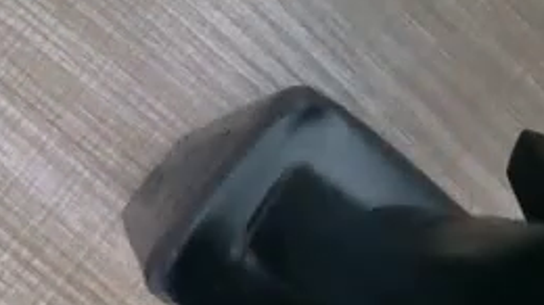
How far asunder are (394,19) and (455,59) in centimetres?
2.1

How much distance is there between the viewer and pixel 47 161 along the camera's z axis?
0.557 feet

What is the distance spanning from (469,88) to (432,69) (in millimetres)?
13

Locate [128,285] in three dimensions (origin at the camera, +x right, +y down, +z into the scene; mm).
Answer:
(-38, 35, 175)

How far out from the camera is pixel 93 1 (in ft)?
0.571

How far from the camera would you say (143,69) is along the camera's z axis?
177 mm

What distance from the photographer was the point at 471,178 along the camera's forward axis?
0.204 metres

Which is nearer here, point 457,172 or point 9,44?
point 9,44

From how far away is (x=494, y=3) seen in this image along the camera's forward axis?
206 mm

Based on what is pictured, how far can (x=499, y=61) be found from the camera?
0.206 metres

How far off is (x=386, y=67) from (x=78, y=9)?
8.5cm

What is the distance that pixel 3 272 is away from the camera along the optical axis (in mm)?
166

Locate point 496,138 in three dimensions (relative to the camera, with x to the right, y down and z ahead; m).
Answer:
(0.063, -0.003, 0.206)

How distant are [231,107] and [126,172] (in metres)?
0.033

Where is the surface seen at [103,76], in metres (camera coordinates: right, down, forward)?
(-0.044, -0.020, 0.174)

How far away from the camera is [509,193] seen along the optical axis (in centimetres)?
20.7

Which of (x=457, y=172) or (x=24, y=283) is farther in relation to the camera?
(x=457, y=172)

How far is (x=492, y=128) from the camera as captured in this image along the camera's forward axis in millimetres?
206

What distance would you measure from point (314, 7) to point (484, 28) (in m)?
0.050
